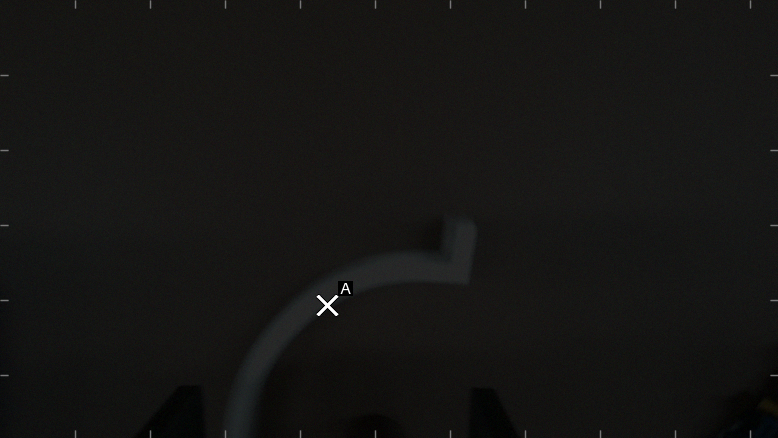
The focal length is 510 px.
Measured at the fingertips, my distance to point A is five centimetres.
